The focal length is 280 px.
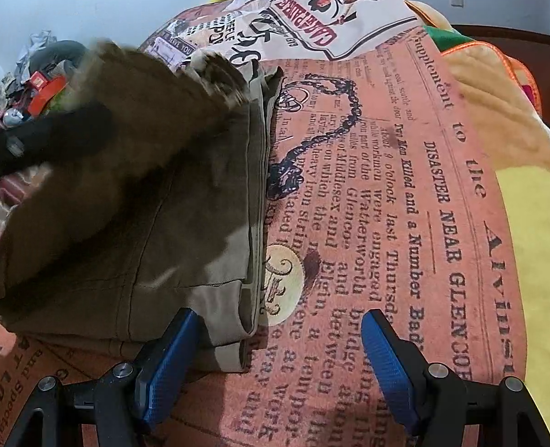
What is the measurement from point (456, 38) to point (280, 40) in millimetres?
252

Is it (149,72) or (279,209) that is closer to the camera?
(149,72)

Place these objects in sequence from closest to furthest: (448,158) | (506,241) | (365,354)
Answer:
(365,354) < (506,241) < (448,158)

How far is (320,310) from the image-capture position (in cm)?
12.5

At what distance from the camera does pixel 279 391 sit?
3.79 inches

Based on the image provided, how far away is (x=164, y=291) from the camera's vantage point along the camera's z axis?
12.2 centimetres

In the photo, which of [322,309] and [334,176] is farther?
[334,176]

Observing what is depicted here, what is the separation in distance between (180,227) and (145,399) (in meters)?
0.10

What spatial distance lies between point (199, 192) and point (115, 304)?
79 mm

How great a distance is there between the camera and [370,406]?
3.46 inches

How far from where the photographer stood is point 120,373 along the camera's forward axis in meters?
0.07

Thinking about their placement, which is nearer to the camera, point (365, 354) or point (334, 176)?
point (365, 354)

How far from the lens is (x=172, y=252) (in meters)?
0.14

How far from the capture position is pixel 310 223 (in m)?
0.16

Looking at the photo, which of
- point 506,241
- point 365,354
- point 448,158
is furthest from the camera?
point 448,158

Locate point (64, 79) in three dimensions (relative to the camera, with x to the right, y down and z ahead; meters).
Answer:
(-1.285, -0.918, 1.199)

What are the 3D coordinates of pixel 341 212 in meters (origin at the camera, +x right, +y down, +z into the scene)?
(0.038, -0.007, 0.160)

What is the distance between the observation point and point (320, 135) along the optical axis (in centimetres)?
21.1

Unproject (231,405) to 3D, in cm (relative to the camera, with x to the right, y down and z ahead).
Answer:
(-1.7, 6.9, 9.1)

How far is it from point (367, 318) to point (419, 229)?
7.4 centimetres

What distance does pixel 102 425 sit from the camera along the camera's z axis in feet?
0.15

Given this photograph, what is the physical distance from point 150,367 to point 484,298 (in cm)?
15.5

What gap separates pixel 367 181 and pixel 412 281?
0.07 meters
